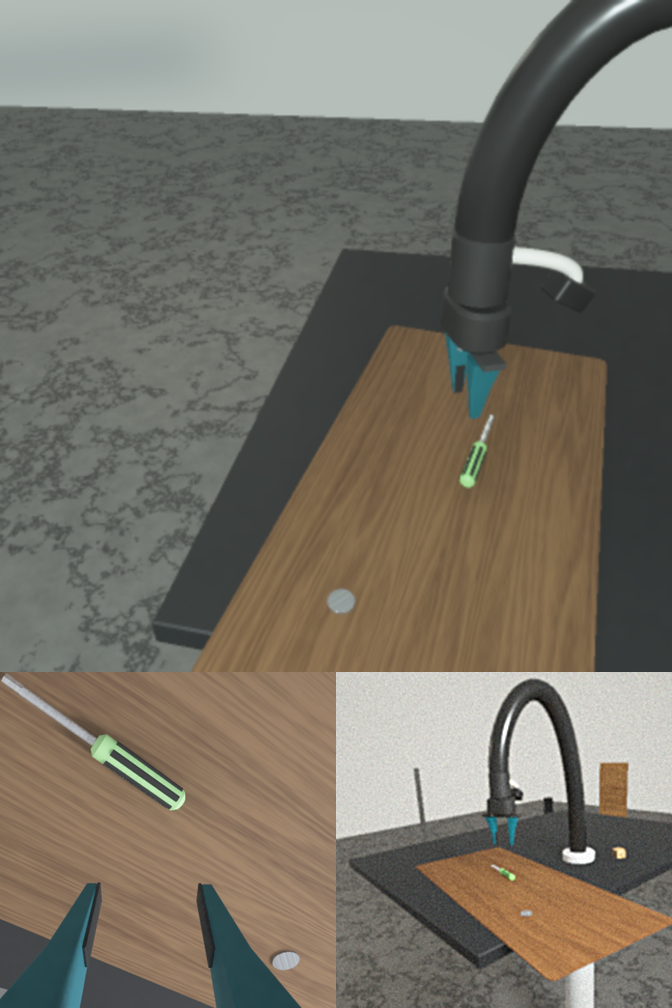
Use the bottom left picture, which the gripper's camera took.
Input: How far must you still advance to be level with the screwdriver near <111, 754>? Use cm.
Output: 7.7 centimeters
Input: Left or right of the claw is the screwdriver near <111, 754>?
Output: left
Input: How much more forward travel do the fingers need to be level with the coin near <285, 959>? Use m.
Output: 0.093 meters
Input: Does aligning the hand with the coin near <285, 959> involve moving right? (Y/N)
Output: Y
